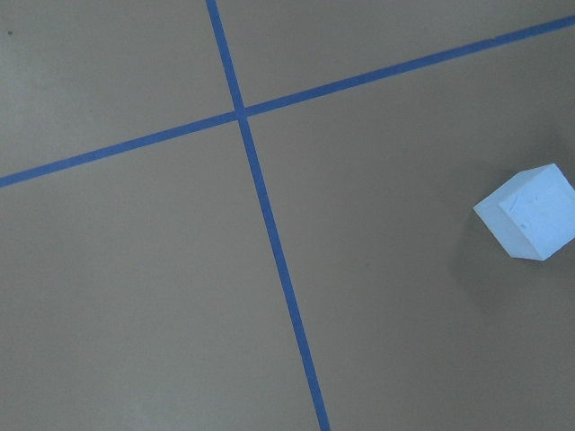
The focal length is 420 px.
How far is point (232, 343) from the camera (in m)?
0.423
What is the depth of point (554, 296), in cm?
41.5
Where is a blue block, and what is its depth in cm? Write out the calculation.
Pixel: (530, 213)
Opposite edges: (509, 180), (561, 247)
Span in pixels = sqrt((561 - 509)^2 + (247 - 180)^2) = 85 px
Physical span ≈ 7.5 cm
Depth = focal length * physical span / span in pixels = 420 * 7.5 / 85 = 37.1 cm
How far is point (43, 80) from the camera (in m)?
0.434
